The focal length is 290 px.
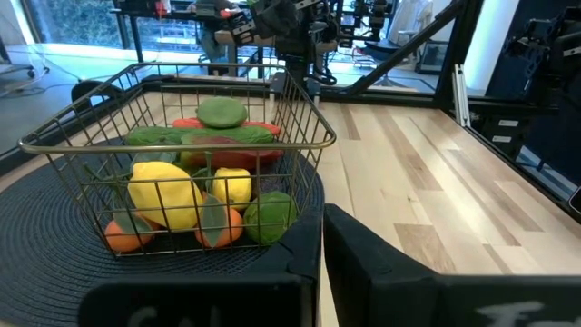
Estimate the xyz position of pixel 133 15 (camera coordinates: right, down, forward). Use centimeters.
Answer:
(-172.5, -163.0, 315.0)

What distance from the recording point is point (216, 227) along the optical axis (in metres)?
0.262

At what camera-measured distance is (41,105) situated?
289.4 cm

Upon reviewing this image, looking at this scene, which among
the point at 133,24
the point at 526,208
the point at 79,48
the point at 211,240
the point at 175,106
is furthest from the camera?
the point at 79,48

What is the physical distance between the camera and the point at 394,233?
1.058 feet

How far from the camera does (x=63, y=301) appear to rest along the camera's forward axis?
0.752 feet

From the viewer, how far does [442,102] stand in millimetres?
716

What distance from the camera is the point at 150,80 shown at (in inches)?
29.06

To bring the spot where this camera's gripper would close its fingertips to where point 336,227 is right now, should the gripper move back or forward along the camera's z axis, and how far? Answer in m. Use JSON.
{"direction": "back", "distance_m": 0.025}

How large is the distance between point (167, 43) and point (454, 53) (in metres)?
3.744

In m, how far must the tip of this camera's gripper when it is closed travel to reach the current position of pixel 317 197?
0.261

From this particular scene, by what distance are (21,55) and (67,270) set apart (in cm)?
494.4

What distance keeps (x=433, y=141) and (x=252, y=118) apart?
353mm

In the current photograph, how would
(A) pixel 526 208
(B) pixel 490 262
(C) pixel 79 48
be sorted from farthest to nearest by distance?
(C) pixel 79 48
(A) pixel 526 208
(B) pixel 490 262

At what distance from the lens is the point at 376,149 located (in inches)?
19.89

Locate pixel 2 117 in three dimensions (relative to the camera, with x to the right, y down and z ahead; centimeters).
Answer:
(-257.9, -43.3, 258.2)

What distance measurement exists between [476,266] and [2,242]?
45.6 cm

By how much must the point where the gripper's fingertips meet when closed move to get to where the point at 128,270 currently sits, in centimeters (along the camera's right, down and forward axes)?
(-15.5, 7.2, 14.8)

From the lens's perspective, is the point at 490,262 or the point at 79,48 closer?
the point at 490,262

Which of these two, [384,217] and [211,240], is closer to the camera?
[211,240]

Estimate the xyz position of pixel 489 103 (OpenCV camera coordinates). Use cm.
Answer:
(49.2, -15.9, 72.9)

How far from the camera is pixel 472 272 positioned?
281mm

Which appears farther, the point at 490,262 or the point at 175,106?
the point at 175,106

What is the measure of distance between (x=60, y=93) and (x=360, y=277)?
164.67 inches

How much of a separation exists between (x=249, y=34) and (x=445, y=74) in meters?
0.466

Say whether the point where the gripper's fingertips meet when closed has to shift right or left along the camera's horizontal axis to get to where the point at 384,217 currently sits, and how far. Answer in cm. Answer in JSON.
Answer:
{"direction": "right", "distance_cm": 9.7}

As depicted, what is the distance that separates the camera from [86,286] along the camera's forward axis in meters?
0.241
